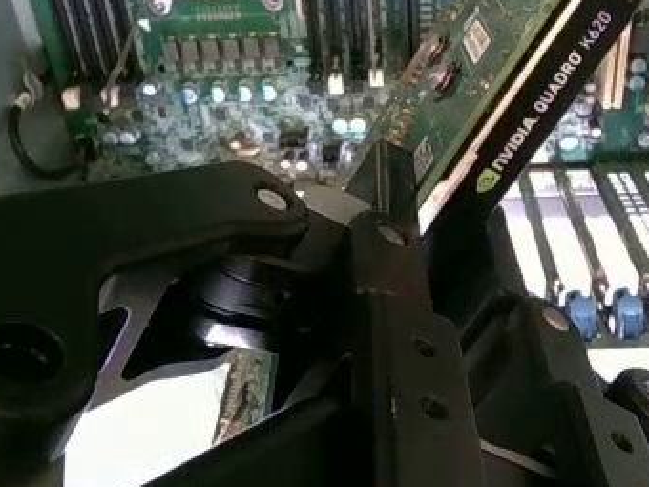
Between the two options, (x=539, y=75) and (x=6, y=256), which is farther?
(x=539, y=75)

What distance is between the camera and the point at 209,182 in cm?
10.5

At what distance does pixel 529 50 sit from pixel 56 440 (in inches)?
3.62

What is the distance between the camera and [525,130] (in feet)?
0.42

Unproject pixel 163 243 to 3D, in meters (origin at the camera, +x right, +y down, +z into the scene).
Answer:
(-0.019, 0.000, 0.091)

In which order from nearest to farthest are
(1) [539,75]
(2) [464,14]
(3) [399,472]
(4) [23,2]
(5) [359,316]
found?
(3) [399,472] < (5) [359,316] < (1) [539,75] < (2) [464,14] < (4) [23,2]

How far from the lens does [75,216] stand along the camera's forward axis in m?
0.09

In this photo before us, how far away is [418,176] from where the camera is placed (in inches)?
5.48

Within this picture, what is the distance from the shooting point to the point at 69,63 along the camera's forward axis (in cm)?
39.9

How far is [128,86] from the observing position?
15.85 inches

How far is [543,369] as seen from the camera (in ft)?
0.34

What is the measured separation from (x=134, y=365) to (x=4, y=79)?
31.3cm

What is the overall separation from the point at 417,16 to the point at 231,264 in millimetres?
291

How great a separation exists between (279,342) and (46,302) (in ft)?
0.13

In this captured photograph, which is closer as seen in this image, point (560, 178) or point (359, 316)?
point (359, 316)

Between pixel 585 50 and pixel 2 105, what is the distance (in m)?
0.31

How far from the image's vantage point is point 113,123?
416 mm

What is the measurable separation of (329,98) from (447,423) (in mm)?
330

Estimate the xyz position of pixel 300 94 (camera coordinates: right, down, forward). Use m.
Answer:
(-0.012, -0.078, 0.397)

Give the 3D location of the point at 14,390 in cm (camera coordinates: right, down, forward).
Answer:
(-2.6, 1.3, 6.7)

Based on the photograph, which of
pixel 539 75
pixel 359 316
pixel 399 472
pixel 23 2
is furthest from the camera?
pixel 23 2

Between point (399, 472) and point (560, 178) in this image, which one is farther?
point (560, 178)

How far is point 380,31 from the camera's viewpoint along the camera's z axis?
373 mm
